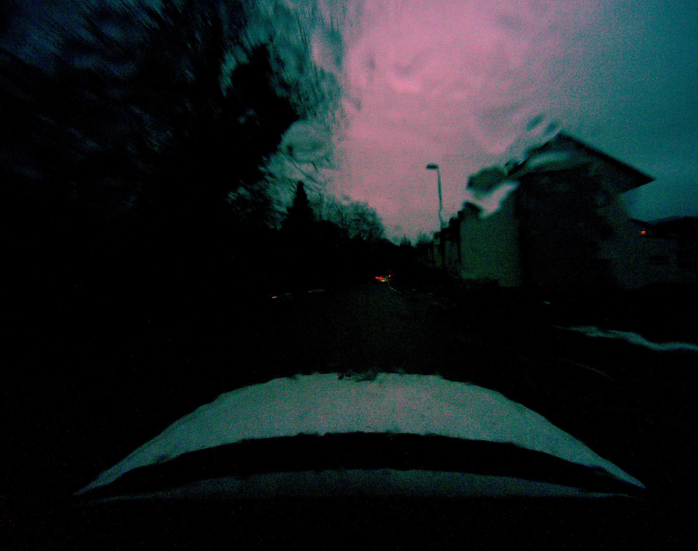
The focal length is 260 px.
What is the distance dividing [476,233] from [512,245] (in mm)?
2539

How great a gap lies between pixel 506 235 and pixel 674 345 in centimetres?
1482

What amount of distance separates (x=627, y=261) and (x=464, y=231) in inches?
401

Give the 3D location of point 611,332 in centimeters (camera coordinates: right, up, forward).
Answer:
(553, -124, 561)

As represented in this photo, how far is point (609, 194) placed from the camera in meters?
17.1

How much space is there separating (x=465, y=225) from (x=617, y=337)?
13.5m

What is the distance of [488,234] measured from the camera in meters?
18.2

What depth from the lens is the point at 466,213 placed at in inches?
726

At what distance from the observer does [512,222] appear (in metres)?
18.0

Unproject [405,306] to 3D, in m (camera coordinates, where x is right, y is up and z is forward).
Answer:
(2.43, -1.54, 12.43)

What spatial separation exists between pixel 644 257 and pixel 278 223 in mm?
22944

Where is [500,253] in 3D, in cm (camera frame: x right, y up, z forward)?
(1008, 141, 1801)

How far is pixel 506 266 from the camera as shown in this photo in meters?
17.9

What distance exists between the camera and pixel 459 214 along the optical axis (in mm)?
17966

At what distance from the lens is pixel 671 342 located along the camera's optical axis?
4.67m

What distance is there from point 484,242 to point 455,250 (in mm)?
2286

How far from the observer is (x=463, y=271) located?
18341 millimetres

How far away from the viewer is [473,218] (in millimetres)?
18391
